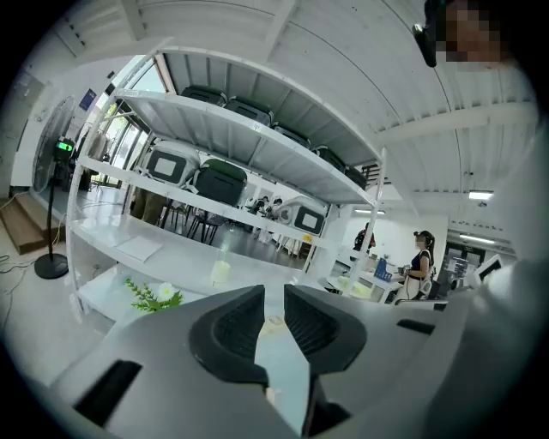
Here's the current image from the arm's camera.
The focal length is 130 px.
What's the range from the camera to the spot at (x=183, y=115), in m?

0.542 m

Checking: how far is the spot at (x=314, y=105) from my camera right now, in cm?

71.2 cm

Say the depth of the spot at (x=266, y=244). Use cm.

411.3 cm

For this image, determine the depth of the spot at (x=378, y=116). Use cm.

127.3 cm

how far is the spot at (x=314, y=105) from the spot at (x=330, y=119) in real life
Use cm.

16.3 cm

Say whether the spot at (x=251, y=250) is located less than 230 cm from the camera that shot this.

nope

